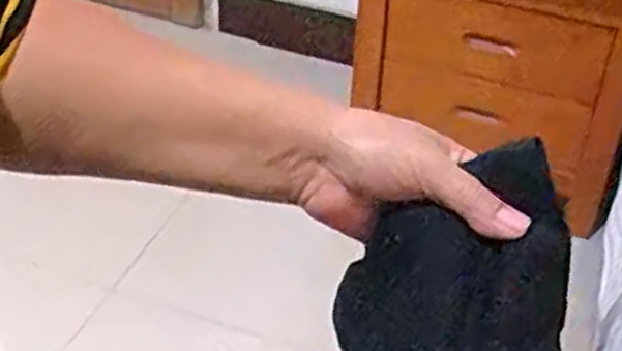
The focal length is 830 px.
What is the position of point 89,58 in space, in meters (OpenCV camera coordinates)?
(-0.115, -0.061, 0.435)

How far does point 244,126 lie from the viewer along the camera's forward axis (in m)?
0.422

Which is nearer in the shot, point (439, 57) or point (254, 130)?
point (254, 130)

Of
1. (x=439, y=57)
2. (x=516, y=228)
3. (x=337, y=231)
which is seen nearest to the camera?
(x=516, y=228)

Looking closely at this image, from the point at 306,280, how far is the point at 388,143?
10.5cm

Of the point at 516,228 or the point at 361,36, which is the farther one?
the point at 361,36

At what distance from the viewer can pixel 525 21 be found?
4.653 ft

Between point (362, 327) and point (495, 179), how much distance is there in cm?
11.4

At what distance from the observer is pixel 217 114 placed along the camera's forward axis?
16.72 inches

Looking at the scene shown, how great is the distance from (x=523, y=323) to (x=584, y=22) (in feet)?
3.471

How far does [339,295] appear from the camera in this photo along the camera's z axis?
1.541 feet

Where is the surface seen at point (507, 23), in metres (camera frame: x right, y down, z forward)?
(0.346, -0.268, 1.422)

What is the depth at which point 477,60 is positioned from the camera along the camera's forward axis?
1.457 meters

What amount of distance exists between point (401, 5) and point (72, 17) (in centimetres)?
107.1

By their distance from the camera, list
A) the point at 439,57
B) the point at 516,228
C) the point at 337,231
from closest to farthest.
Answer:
the point at 516,228 → the point at 337,231 → the point at 439,57

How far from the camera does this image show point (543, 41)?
142.1 cm

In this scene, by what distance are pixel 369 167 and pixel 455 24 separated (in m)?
1.089

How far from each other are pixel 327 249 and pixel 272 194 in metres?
0.046

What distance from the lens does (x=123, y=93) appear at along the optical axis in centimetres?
43.3

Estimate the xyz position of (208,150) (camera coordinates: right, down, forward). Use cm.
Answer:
(-5.2, -1.3, 42.9)

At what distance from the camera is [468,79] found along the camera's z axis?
1.497m

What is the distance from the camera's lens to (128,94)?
1.421 ft

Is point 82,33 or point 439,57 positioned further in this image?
point 439,57
